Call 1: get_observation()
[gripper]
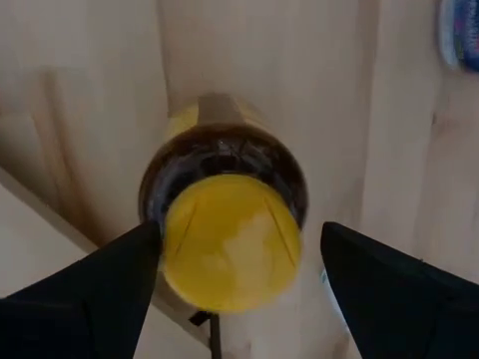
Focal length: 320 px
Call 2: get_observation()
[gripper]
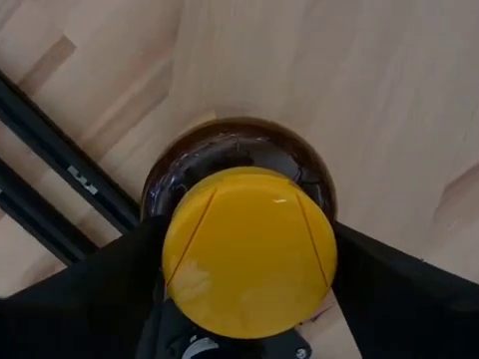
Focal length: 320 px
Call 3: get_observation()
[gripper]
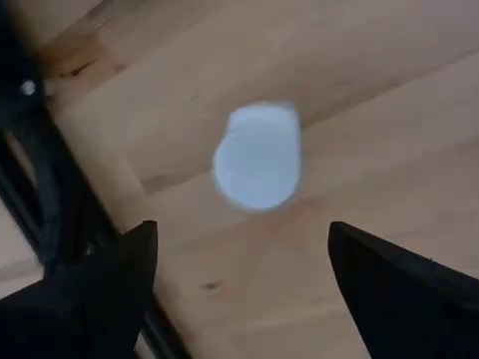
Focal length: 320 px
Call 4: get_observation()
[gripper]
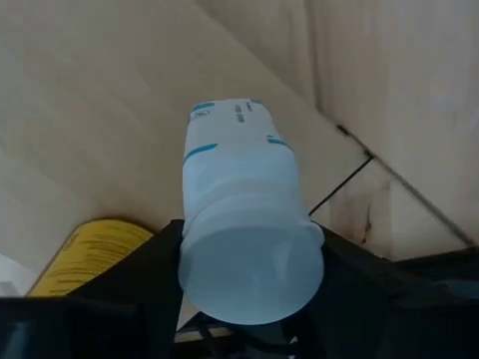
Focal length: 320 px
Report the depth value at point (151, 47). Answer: 15.5 centimeters
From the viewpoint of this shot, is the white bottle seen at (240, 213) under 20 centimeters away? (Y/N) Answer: Y
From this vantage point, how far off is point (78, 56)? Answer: 15.4 centimeters
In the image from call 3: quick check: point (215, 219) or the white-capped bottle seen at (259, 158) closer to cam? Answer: The white-capped bottle seen at (259, 158)
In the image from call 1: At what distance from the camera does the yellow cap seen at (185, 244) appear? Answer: 9.8 centimeters
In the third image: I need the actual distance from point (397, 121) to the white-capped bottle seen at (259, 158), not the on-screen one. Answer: 11.8 centimeters
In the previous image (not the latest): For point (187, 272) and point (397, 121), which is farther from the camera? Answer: Point (187, 272)
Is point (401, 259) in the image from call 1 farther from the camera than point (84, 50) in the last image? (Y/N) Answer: N
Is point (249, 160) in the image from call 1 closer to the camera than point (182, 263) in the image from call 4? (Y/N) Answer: N
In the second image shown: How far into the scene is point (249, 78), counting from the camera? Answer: 19.9 centimeters
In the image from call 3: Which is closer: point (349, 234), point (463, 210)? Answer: Point (349, 234)
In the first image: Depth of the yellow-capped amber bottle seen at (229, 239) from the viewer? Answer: 9.8 centimeters
